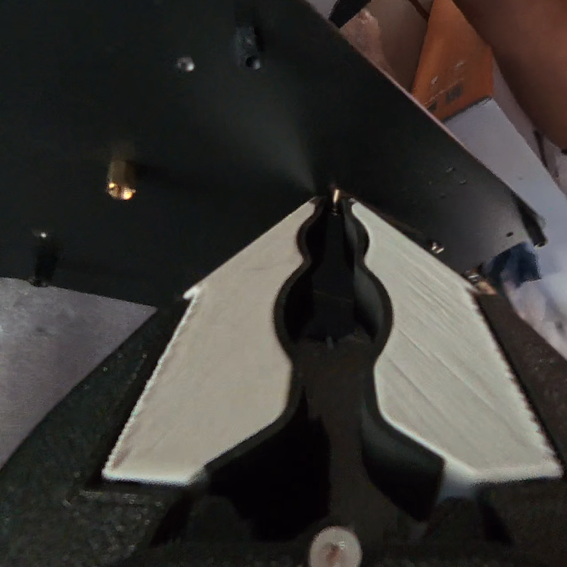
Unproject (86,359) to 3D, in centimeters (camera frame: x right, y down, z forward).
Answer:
(-7.0, 2.6, 18.5)

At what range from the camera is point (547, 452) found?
64mm

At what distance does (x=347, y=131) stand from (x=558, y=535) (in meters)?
0.103

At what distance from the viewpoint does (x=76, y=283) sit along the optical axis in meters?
0.178

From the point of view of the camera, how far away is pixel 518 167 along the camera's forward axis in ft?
1.133

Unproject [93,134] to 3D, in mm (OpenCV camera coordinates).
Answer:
(-45, -37, 119)

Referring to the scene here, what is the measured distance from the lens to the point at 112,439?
0.240 feet

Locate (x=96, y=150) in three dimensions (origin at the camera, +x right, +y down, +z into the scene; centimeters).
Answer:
(-4.6, -3.4, 12.4)

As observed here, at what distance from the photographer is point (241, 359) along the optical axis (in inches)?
3.29

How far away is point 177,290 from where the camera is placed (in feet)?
0.633

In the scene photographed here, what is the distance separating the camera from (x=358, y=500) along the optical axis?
9.94 inches

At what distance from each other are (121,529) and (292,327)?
0.130 feet

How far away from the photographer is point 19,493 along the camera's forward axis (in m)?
0.068

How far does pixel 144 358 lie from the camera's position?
0.085m
